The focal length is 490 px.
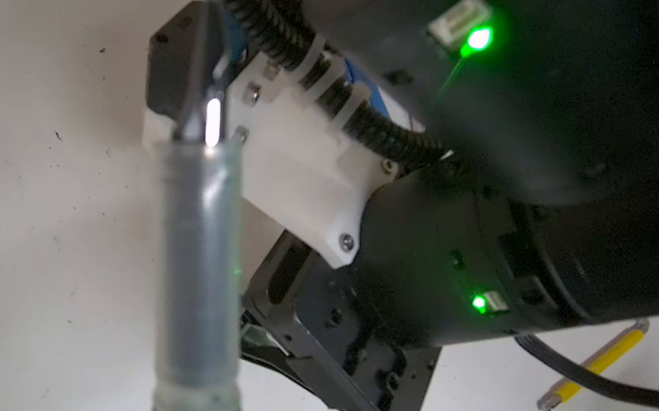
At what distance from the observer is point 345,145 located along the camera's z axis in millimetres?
163

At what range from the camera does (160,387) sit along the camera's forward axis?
5.7cm

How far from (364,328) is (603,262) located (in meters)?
0.067

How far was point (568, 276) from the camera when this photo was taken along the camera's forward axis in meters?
0.133

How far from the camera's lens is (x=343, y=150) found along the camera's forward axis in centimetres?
16.4

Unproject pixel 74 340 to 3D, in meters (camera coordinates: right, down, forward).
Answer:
(-0.116, 0.057, 0.199)

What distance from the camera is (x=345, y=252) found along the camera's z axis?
16.8 centimetres

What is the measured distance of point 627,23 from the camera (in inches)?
3.43

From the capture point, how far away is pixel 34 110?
0.737 ft

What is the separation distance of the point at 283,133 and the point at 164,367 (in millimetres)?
106

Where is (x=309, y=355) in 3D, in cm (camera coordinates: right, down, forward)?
(-0.7, 4.5, 15.6)

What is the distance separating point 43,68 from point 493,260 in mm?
224

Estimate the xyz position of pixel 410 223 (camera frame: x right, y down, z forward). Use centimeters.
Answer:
(2.2, 0.6, 15.9)

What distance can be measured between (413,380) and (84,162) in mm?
180

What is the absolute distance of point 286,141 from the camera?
0.512 ft

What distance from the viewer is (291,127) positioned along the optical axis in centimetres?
15.5
